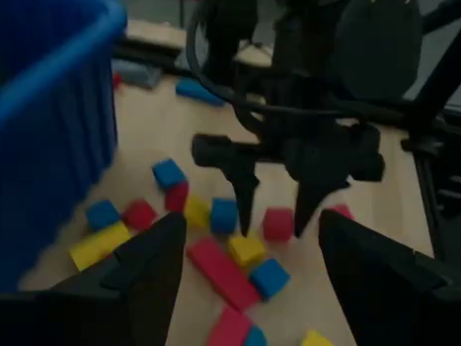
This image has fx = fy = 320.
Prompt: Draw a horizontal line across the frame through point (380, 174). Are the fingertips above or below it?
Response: Below

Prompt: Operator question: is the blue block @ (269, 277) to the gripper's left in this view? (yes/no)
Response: No

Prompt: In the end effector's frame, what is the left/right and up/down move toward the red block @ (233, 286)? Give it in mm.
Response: left: 2, down: 171

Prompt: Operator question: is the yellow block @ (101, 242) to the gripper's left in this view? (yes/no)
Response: Yes

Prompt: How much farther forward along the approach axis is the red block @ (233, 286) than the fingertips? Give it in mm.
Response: 176

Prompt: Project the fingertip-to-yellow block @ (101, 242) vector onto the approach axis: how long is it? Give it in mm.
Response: 193

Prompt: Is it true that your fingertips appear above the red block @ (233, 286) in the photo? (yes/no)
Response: Yes

